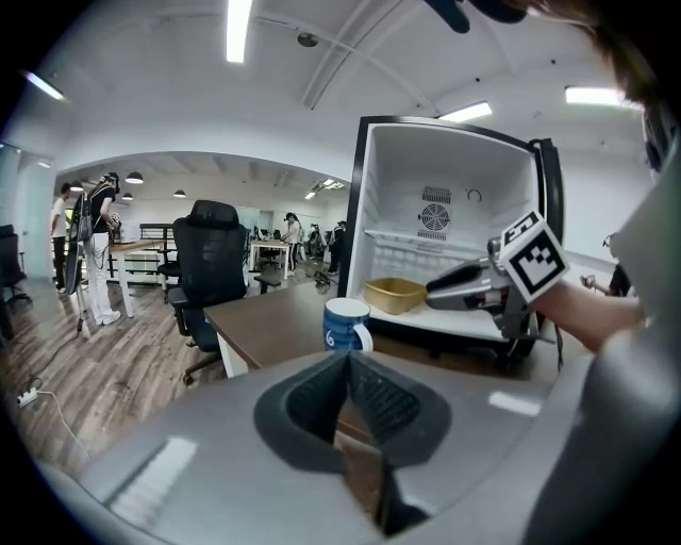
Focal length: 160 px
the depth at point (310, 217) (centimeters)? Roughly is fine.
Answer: ~465 cm.
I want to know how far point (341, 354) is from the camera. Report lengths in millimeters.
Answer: ~99 mm.
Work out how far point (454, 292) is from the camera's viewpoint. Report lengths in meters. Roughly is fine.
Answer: ~0.19 m.
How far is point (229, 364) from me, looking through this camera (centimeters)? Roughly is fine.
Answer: ~36 cm.
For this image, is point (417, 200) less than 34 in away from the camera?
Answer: Yes.
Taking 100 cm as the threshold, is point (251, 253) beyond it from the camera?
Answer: Yes.
